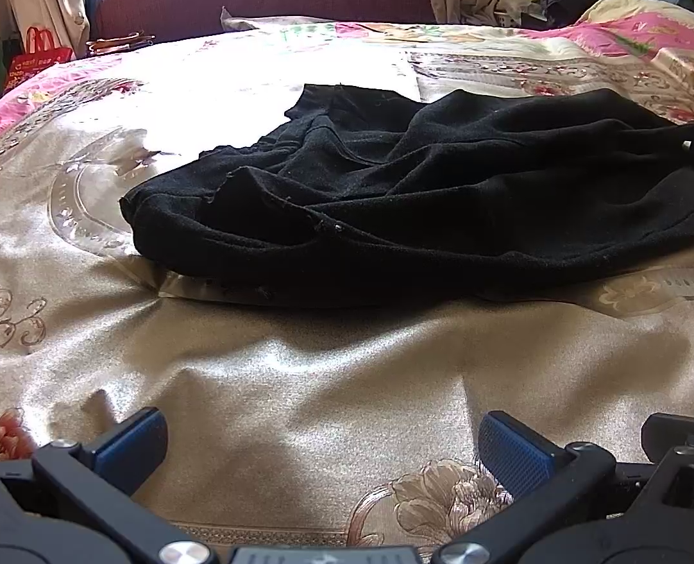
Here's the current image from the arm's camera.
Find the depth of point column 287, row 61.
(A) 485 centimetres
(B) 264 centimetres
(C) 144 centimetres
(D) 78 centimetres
D
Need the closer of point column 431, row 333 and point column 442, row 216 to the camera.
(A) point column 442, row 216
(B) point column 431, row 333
B
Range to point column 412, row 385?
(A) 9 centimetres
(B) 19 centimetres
B
